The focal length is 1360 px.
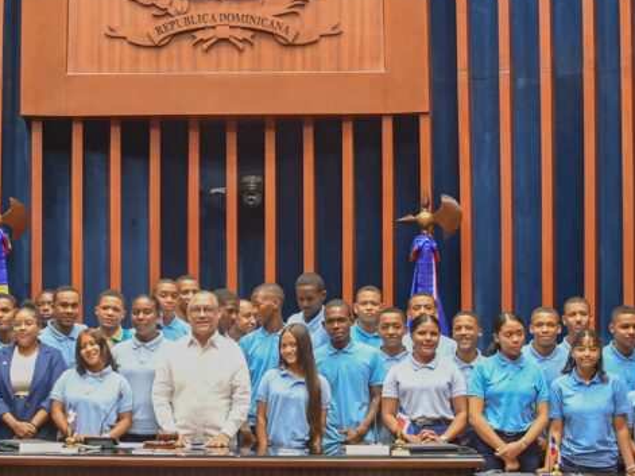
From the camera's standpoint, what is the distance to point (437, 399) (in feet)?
19.9

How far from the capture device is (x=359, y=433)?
6110 millimetres

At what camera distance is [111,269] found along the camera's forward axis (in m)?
8.56

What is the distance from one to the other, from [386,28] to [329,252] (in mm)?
1484

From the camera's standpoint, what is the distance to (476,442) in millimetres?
6229

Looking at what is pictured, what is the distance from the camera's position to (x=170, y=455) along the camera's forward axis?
210 inches

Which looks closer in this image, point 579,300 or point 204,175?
point 579,300

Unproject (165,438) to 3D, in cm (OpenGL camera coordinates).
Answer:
(-64, -84, -565)

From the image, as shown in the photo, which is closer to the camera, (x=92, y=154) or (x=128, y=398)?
(x=128, y=398)

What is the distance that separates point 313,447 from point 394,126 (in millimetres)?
3594

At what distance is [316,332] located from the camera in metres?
6.84

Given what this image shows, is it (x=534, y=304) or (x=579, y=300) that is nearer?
(x=579, y=300)

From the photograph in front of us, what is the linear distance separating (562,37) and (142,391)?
12.7ft

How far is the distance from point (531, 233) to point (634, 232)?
2.07 feet

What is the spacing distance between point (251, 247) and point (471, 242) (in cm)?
145

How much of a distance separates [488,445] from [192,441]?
52.3 inches

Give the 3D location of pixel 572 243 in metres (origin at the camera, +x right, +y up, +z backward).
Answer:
(1.59, -0.03, -8.61)

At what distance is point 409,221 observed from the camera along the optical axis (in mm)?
8551

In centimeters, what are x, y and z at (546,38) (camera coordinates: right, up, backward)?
(143, 125, -860)

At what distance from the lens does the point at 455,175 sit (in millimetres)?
8861

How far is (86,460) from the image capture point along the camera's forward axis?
5296mm
